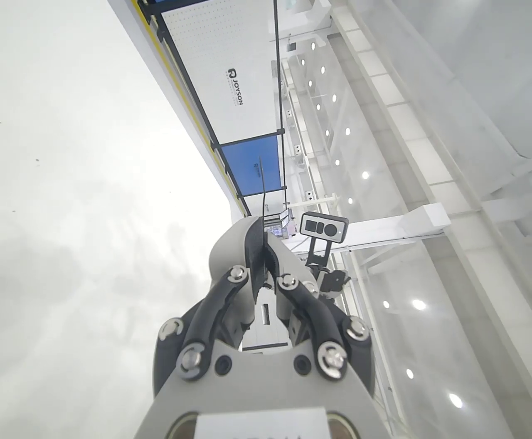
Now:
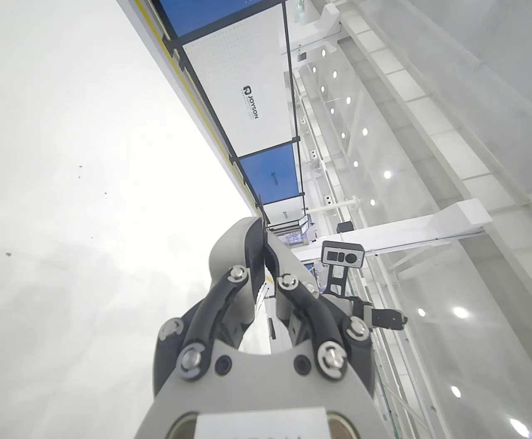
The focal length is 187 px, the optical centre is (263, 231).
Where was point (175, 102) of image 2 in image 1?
[142, 70]
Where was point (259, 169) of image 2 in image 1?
[242, 159]
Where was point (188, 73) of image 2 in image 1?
[167, 46]
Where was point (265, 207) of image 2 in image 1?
[246, 198]
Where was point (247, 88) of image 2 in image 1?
[232, 71]
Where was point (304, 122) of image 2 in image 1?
[290, 115]
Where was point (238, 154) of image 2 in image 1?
[220, 141]
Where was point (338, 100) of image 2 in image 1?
[324, 97]
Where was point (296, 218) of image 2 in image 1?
[277, 212]
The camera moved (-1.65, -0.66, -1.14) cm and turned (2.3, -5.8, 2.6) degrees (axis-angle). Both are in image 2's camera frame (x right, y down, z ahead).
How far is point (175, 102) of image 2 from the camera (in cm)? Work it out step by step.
Same point in image 1: (142, 70)
Lens distortion: small
With the camera's turn undone = (142, 70) rotated by (-2.3, 5.8, -2.6) degrees = (164, 96)
Disparity in x = 164 - 175 = -11 px
Pixels from centre = 164 - 263 = -99 px
Depth = (focal length * move right - pixels from centre * move ahead) / disparity = (187 * (-1.65) - (-99) * (-1.14)) / (-11) = (-308.55 - 112.86) / (-11) = -421.41 / (-11) = 38.3 cm
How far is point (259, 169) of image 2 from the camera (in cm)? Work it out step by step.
Same point in image 1: (242, 159)
Lens distortion: small
With the camera's turn undone = (242, 159) rotated by (-2.3, 5.8, -2.6) degrees = (258, 169)
Disparity in x = 258 - 259 = -1 px, too small to triangulate
Depth ~ 294.2 cm
